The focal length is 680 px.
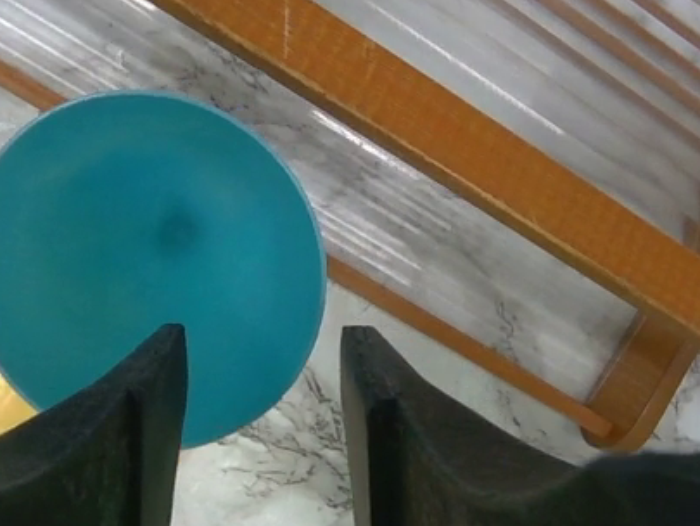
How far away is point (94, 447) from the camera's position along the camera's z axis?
0.081 metres

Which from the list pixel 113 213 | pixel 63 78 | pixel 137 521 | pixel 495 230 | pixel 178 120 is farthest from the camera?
pixel 495 230

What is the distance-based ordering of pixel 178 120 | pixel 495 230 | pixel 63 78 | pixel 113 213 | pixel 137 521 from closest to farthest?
1. pixel 137 521
2. pixel 178 120
3. pixel 113 213
4. pixel 63 78
5. pixel 495 230

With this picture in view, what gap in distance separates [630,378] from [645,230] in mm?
187

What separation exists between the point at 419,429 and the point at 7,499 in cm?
5.0

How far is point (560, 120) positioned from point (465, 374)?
136 millimetres

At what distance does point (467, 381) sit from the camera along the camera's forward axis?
0.351 m

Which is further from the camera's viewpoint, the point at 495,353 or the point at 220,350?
the point at 495,353

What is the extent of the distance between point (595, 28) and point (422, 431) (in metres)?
0.314

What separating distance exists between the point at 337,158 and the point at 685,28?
192 mm

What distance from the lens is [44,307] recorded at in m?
0.163

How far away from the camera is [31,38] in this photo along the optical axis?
29.1 centimetres

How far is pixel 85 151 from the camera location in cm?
15.8

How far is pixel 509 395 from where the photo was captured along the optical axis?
0.356 meters

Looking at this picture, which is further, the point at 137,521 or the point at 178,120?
the point at 178,120

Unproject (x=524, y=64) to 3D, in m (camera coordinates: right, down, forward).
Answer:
(0.085, -0.098, 0.341)

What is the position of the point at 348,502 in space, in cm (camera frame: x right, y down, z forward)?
(-0.1, 12.0, 34.5)

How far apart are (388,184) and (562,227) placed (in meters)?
0.162

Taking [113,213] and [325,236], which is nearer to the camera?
[113,213]

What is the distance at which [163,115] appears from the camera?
0.497 feet

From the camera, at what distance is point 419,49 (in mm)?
329

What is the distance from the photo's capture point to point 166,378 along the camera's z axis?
4.63 inches

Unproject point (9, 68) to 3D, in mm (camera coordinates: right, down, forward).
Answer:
(-151, -86, 288)
